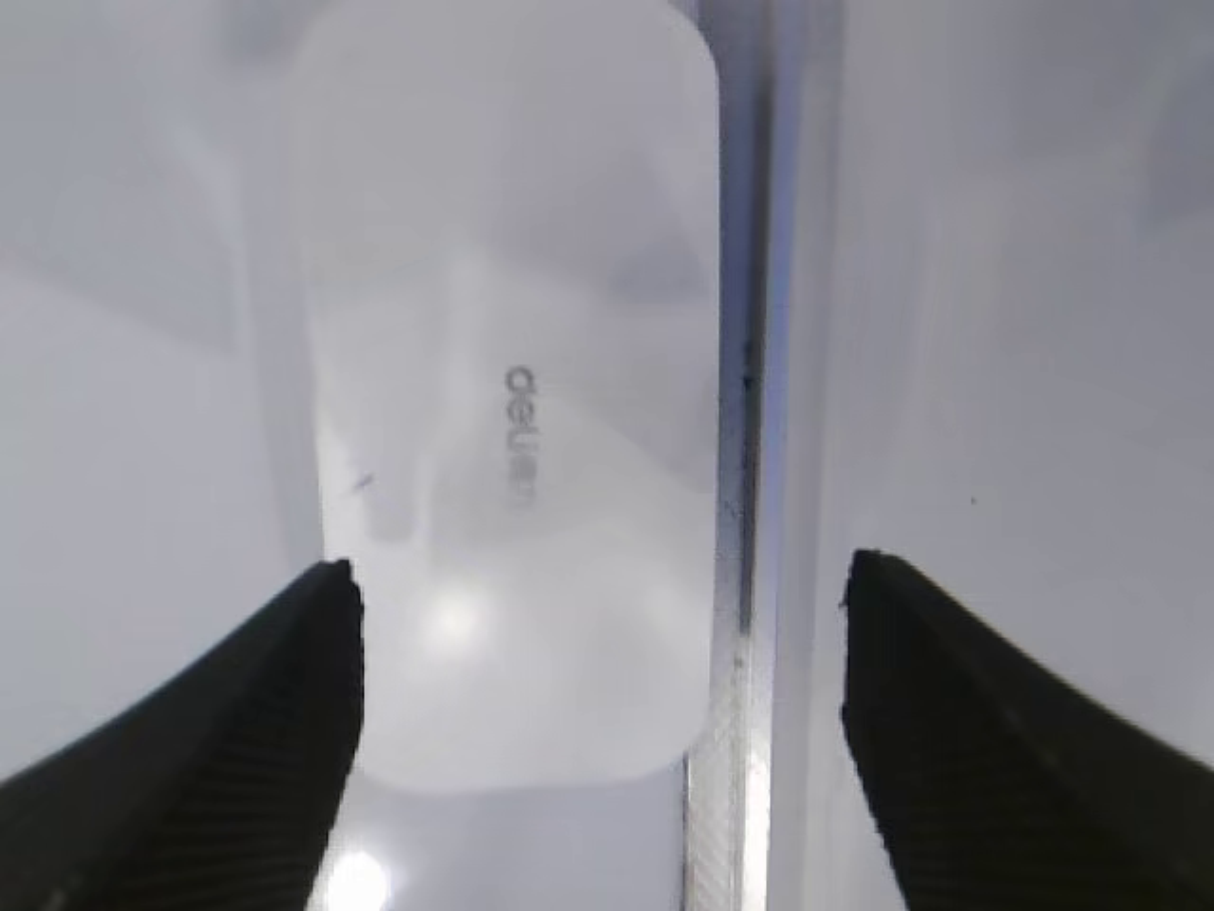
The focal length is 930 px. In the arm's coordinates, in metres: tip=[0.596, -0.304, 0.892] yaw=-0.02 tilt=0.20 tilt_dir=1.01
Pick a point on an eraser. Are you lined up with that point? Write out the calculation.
Eraser: at (505, 416)
Going straight down, the gripper lands at: (580, 533)
Error right in the image ≈ -0.011 m
Error up in the image ≈ 0.019 m
Image right, in the arm's axes = (cos(yaw), sin(yaw)) = (cos(-0.02), sin(-0.02)) = (1.000, -0.020)
Image up, in the arm's axes = (-sin(yaw), cos(yaw)) = (0.020, 1.000)
Move = error right · image right + error up · image up = -0.011 · (1.000, -0.020) + 0.019 · (0.020, 1.000) = (-0.011, 0.019) m
Target = tip + move = (0.596, -0.304) + (-0.011, 0.019) = (0.585, -0.285) m
Distance to move = √((-0.011)² + 0.019²) = 0.022 m
Lined up (within 0.02 m)? 0.022 ≥ 0.02, so no
